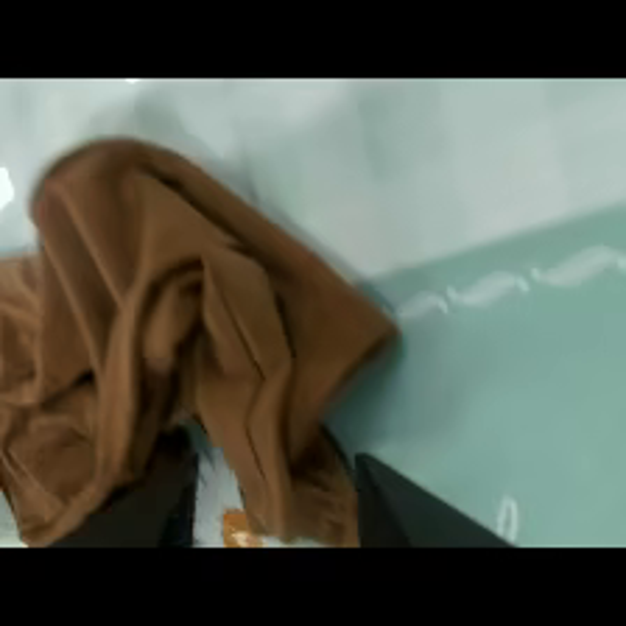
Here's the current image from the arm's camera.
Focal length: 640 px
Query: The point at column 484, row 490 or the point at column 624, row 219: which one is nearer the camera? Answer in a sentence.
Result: Of the point at column 624, row 219 and the point at column 484, row 490, the one nearer the lens is the point at column 624, row 219.
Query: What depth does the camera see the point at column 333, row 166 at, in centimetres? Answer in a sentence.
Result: Seen from the camera, the point at column 333, row 166 lies at a depth of 30.7 centimeters.
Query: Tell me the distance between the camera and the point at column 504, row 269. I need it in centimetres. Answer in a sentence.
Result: The point at column 504, row 269 has a depth from the camera of 25.5 centimeters.
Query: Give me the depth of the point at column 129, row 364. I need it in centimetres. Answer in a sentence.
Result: The camera's distance to the point at column 129, row 364 comes out to 31.9 centimeters.
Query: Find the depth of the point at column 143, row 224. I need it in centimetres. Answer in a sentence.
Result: The camera sees the point at column 143, row 224 at a depth of 31.7 centimeters.
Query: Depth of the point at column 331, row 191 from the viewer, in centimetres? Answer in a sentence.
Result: The camera's distance to the point at column 331, row 191 comes out to 31.1 centimeters.
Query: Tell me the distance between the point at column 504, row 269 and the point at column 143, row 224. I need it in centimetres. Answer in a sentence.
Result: The 3D distance between the point at column 504, row 269 and the point at column 143, row 224 comes to 17.0 centimeters.
